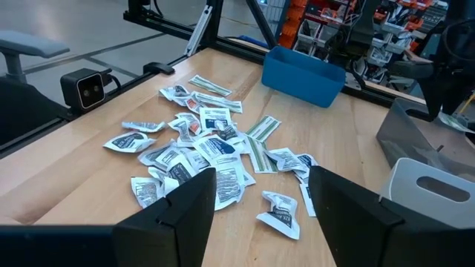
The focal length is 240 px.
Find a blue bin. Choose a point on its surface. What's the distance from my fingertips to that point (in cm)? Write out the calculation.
Where the fingertips would meet: at (262, 174), depth ~ 10.9 cm
Blue bin: at (304, 74), depth ~ 52.3 cm
Ahead = object depth - fingertip depth = 52.3 - 10.9 = 41.4 cm
Right of the fingertips ~ 13.2 cm
Down from the fingertips ~ -14.8 cm
Total distance = sqrt(ahead**2 + right**2 + down**2) = sqrt(41.4**2 + 13.2**2 + (-14.8)**2) = 45.9 cm
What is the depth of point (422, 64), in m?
0.384
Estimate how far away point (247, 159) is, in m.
0.348
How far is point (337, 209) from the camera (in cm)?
8.0
